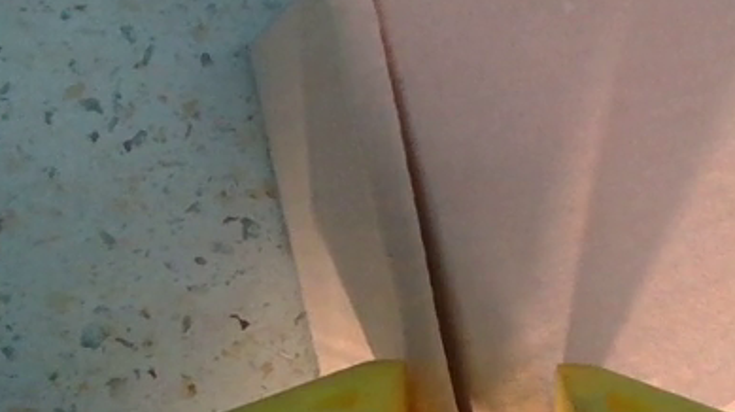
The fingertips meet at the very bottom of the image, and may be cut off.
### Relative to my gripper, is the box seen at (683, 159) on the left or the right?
right

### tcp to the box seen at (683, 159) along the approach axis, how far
1.3 in

